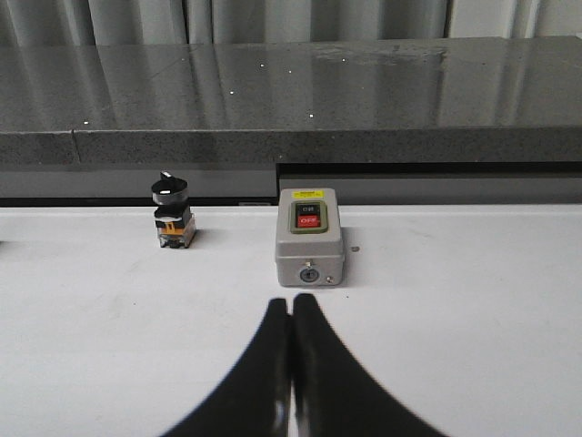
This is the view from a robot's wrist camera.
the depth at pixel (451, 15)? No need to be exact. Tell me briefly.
Roughly 102 centimetres.
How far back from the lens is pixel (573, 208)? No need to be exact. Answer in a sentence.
Its depth is about 51 centimetres.
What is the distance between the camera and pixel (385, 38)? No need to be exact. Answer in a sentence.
The depth is 107 centimetres.
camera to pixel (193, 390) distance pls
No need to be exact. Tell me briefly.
Close to 31 centimetres.
